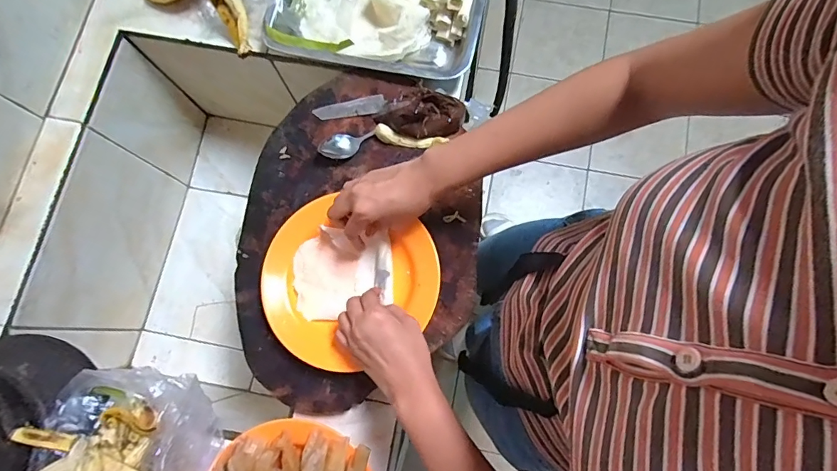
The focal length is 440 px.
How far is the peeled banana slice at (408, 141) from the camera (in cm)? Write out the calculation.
Edges: (376, 125), (448, 141)
Physical size: about 10.0 cm
Size in pixels = sqrt((448 - 376)^2 + (141 - 125)^2) = 74 px
Distance from the camera = focal length * physical size / size in pixels = 440 * 10.0 / 74 = 59.5 cm
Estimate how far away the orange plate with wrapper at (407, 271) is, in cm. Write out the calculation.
Edges: (336, 192), (336, 372)
Physical size: about 22.1 cm
Size in pixels = 372 - 192 = 180 px
Distance from the camera = focal length * physical size / size in pixels = 440 * 22.1 / 180 = 54.0 cm
